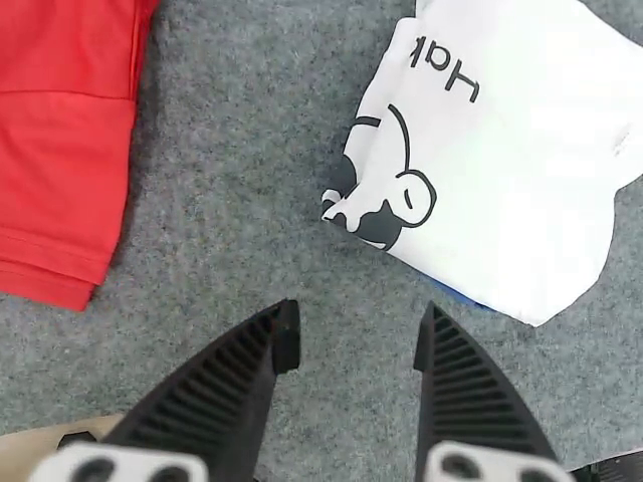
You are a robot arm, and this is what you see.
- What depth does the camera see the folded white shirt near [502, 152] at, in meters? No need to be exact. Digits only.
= 0.22
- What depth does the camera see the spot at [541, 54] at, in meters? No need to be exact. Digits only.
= 0.22
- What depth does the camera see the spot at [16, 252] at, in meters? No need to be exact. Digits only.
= 0.24
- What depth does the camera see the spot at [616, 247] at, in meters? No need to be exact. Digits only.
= 0.30
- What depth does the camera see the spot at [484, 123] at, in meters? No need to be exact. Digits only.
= 0.22
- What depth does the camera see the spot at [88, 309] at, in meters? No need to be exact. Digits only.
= 0.25
